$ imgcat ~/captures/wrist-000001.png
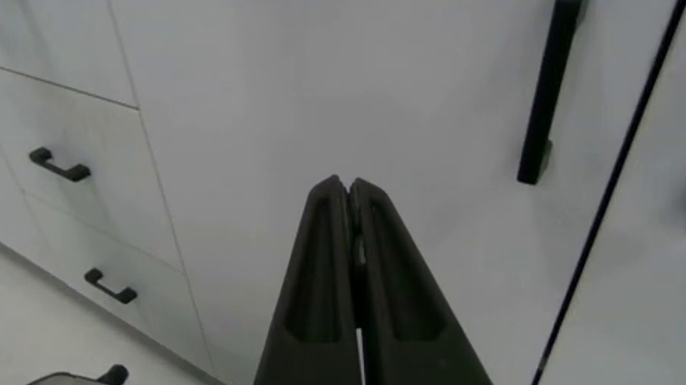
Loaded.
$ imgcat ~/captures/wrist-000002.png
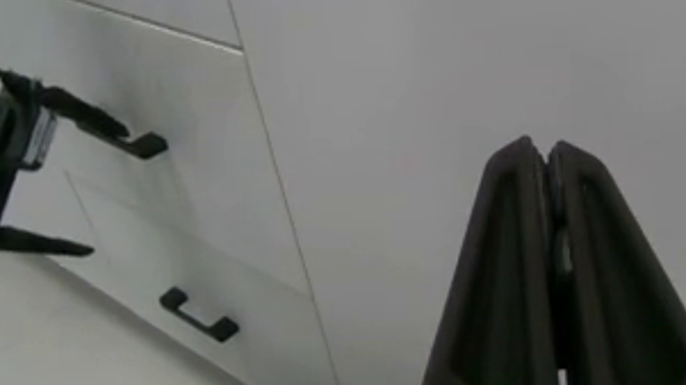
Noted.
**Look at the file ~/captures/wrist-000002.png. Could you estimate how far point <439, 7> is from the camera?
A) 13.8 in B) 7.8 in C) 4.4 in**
A)

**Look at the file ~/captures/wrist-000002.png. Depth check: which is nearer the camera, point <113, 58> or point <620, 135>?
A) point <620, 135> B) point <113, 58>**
A)

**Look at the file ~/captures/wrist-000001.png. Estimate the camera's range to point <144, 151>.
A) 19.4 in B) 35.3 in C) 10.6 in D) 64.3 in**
A)

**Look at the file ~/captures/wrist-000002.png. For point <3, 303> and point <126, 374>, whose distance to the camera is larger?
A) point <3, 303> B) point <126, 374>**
A)

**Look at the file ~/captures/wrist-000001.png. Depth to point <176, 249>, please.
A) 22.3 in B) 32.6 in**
A)

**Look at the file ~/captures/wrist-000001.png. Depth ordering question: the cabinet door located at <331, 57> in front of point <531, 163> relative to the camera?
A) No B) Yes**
A)

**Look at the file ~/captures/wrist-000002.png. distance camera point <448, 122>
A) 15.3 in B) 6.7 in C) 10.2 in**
A)

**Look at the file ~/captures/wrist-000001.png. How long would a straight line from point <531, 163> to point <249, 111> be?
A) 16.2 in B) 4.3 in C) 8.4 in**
C)

